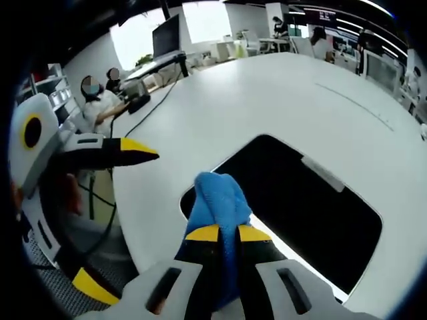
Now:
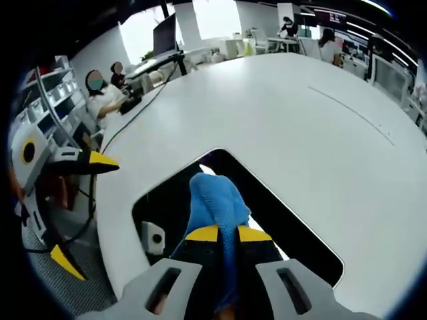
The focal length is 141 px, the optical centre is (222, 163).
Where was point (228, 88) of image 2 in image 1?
[243, 85]
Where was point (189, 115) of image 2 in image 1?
[212, 109]
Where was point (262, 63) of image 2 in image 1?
[262, 62]
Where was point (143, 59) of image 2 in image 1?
[136, 64]
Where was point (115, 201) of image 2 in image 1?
[143, 199]
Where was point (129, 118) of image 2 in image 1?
[141, 117]
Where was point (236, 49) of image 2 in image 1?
[227, 52]
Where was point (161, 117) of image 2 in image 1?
[181, 112]
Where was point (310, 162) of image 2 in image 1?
[333, 144]
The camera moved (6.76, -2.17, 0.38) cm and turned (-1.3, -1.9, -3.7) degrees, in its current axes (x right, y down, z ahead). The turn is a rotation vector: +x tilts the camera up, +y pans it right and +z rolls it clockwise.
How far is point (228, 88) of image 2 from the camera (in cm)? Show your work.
Same point in image 1: (243, 85)
Lens distortion: too large to triangulate
Depth ≈ 33.5 cm
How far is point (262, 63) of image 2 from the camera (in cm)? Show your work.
Same point in image 1: (262, 62)
Lens distortion: too large to triangulate
Depth ≈ 48.2 cm
